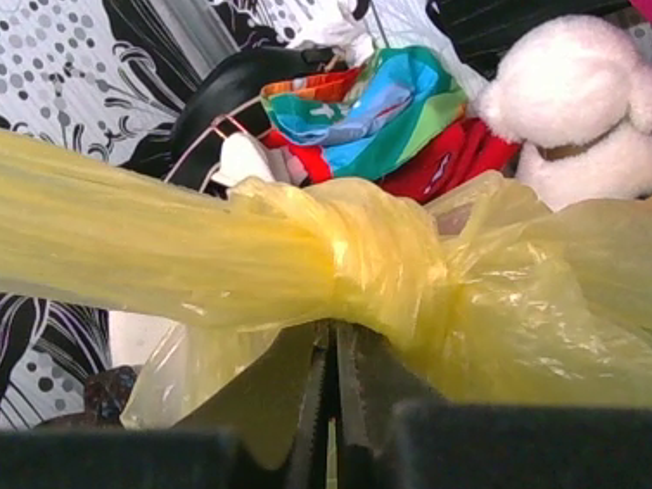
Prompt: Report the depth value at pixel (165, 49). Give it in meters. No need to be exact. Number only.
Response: 0.82

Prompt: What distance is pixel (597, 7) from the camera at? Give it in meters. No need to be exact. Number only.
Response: 0.54

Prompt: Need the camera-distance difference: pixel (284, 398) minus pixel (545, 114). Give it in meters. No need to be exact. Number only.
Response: -0.46

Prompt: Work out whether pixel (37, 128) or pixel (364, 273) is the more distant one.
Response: pixel (37, 128)

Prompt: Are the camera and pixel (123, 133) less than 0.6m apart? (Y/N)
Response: N.

